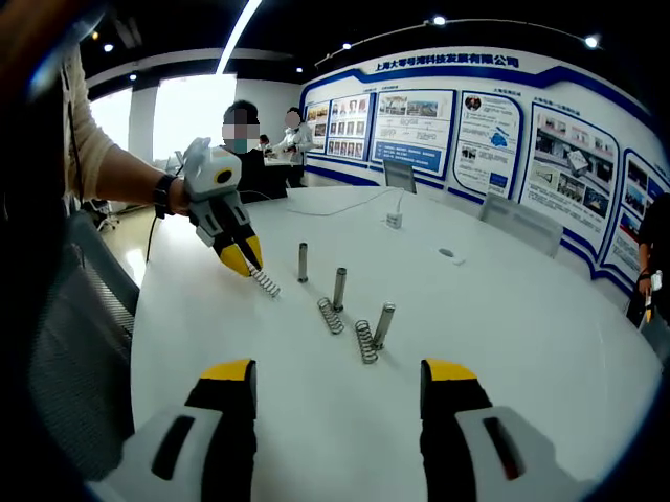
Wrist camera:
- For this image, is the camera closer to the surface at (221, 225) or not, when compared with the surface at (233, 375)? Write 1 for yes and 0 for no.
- 0
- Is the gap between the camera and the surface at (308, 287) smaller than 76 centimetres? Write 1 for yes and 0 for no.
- 1
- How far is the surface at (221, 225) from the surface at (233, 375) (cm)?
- Roughly 26.3 centimetres
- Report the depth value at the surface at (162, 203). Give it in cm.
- Roughly 25.8 centimetres
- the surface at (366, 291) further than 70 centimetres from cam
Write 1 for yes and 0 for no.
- 0
